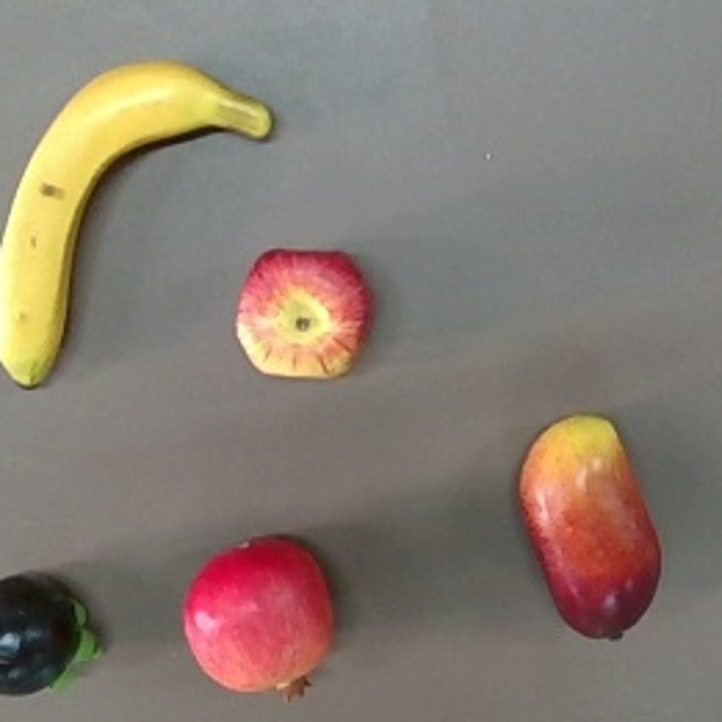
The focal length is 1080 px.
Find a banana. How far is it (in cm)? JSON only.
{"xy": [131, 106], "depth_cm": 51.3}
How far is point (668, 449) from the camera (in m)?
0.590
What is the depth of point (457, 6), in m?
0.532
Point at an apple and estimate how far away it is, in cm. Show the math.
Location: (302, 300)
Endpoints: (239, 313), (372, 313)
Span in pixels = 372 - 239 = 133 px
True span: about 6.3 cm
Distance from the camera = focal length * true span / span in pixels = 1080 * 6.3 / 133 = 51.2 cm
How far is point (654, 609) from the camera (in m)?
0.613
